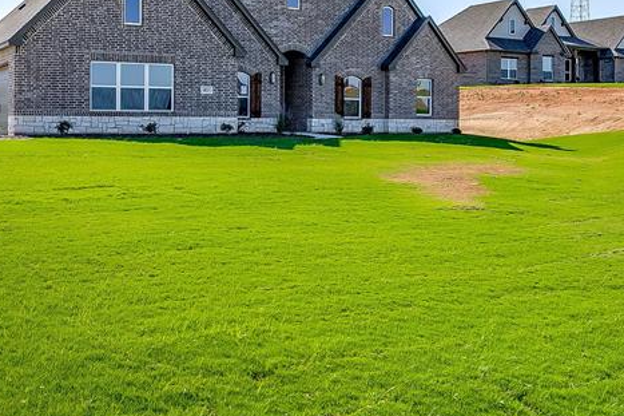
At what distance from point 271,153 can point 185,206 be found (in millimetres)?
10101

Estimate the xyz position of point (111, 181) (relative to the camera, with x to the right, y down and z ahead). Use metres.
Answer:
(-4.16, -0.56, 13.70)

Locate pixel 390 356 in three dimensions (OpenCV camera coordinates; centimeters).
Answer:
(60, 115, 563)

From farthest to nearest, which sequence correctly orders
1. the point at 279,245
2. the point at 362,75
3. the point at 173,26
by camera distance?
the point at 362,75 > the point at 173,26 > the point at 279,245

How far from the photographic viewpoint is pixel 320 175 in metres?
16.3

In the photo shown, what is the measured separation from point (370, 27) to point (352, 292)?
28.4 m

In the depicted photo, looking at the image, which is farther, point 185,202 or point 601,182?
point 601,182

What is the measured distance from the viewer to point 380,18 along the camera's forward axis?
112 feet

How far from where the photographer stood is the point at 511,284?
25.9 ft

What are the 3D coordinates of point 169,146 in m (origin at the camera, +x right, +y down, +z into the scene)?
(-4.72, -2.04, 21.80)

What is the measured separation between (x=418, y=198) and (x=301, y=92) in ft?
66.1

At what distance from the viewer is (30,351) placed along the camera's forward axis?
5173 millimetres

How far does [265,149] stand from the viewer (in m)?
22.4

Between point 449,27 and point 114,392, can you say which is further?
point 449,27

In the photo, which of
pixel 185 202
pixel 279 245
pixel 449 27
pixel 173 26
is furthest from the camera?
pixel 449 27

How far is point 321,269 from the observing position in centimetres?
801

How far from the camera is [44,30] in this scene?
76.9 ft

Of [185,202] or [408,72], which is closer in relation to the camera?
[185,202]

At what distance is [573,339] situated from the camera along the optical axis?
6320 mm

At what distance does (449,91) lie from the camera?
36784mm

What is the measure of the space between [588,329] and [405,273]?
2084 mm

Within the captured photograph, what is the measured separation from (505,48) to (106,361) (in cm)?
5796

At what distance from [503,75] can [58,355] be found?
191 feet
